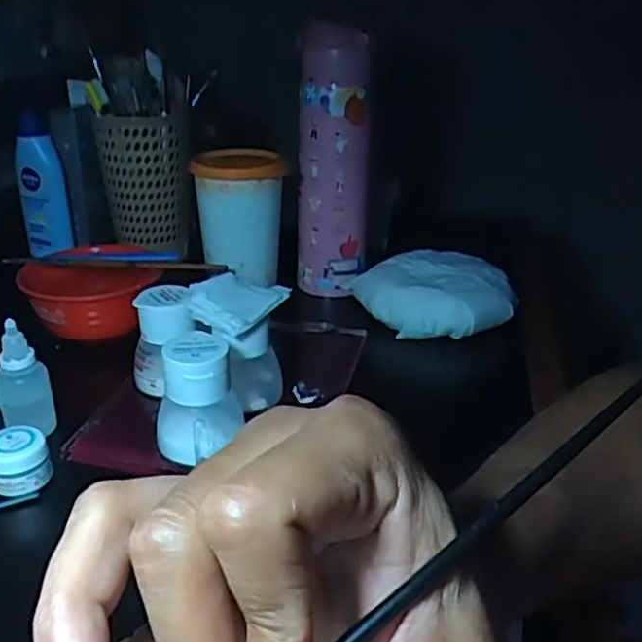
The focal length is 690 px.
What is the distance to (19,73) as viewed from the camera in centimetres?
63.4

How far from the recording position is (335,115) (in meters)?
0.55

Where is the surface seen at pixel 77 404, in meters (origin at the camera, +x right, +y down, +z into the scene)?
(-0.183, 0.062, 0.513)

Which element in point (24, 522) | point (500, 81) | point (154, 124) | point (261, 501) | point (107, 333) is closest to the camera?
point (261, 501)

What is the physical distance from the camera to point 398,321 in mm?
548

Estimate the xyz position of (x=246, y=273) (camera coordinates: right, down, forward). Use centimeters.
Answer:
(-6.2, -3.9, 57.1)

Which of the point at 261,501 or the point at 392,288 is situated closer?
the point at 261,501

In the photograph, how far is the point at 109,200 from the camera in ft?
2.16

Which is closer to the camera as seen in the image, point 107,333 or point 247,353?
point 247,353

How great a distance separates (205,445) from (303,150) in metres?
0.29

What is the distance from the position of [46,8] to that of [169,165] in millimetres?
212

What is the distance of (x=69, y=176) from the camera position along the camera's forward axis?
668mm

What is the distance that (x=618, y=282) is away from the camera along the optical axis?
1060mm

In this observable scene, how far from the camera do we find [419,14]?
63.9 centimetres

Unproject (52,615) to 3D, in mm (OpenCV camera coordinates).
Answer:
(-57, 62, 142)

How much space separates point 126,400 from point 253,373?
84 mm

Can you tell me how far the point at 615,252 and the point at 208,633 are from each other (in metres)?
0.99

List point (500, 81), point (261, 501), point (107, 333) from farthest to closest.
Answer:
point (500, 81) > point (107, 333) > point (261, 501)

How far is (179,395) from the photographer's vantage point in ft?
1.22

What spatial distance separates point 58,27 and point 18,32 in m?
0.04

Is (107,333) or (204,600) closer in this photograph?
(204,600)

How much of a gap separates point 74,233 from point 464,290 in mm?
390

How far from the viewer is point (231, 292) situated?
42.0cm
